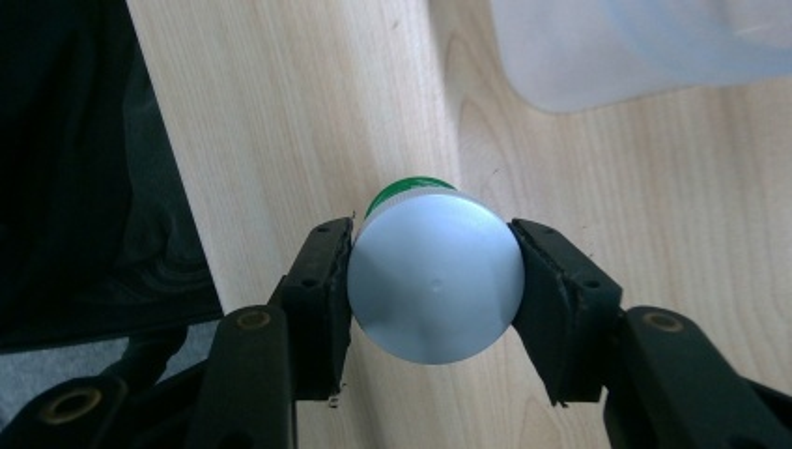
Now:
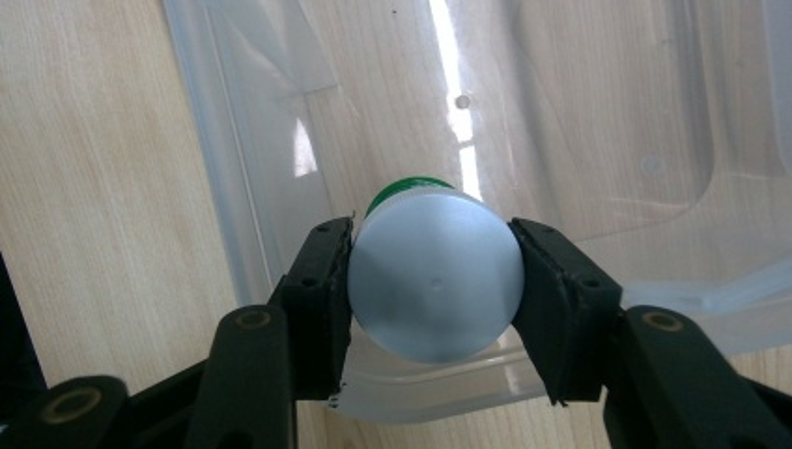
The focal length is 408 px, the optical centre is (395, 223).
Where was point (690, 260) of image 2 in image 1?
out of view
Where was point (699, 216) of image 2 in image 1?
out of view
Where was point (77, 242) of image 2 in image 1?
[232, 72]
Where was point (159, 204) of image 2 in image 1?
[320, 30]
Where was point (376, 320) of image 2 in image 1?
moved
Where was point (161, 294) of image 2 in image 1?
[319, 128]
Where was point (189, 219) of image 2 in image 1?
[351, 46]
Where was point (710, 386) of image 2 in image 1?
on the gripper
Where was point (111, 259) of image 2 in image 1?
[267, 90]
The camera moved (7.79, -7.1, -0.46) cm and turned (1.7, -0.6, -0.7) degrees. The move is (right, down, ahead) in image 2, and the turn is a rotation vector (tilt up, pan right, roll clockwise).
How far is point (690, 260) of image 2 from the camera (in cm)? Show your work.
Same point in image 1: out of view, so can't triangulate
Depth ≈ 19.0 cm
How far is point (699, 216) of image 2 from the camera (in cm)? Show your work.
Same point in image 1: out of view, so can't triangulate
Depth ≈ 18.8 cm
